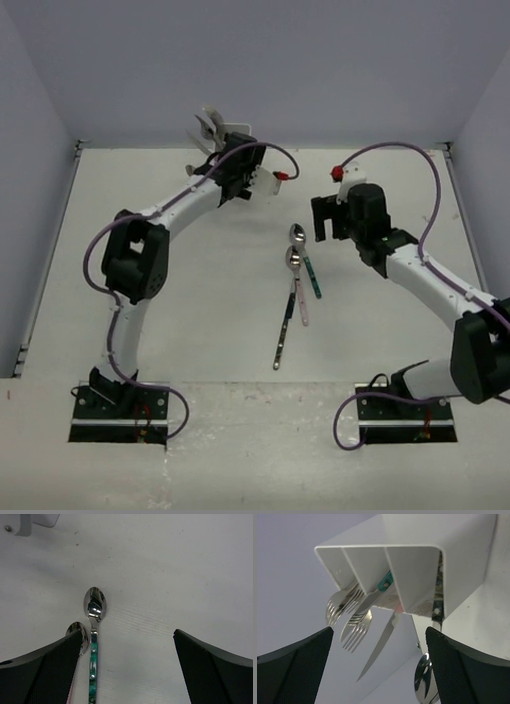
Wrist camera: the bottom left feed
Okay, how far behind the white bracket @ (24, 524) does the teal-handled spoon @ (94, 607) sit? 114 millimetres
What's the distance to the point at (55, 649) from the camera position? 96 millimetres
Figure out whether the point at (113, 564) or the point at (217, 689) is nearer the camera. the point at (217, 689)
